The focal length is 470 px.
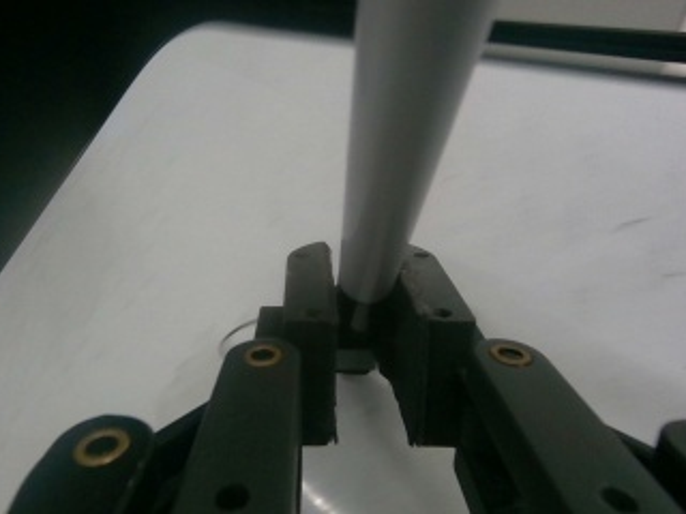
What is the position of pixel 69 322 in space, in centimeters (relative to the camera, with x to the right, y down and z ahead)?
(-10.4, 2.5, 17.0)

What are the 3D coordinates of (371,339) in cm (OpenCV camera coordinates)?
(0.6, 1.7, 9.6)

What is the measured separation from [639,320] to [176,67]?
202 mm

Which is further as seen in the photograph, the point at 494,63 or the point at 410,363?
the point at 494,63

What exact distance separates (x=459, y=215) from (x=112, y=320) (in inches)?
4.86

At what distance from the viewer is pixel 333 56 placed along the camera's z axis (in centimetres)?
16.8

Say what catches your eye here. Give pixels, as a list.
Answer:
- grey marker (399, 138)

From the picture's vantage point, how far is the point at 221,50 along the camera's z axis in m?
0.198

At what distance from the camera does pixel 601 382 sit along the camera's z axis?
0.096m

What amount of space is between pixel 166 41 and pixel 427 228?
0.182m

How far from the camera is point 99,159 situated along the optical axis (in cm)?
20.5

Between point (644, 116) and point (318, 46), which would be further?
point (318, 46)

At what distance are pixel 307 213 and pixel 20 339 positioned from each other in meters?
0.132

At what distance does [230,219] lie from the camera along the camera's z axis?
0.512 ft

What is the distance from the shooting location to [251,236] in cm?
14.9

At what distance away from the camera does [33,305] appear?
0.604 feet

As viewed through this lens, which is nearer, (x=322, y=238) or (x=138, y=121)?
(x=322, y=238)

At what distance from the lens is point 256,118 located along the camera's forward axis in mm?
171
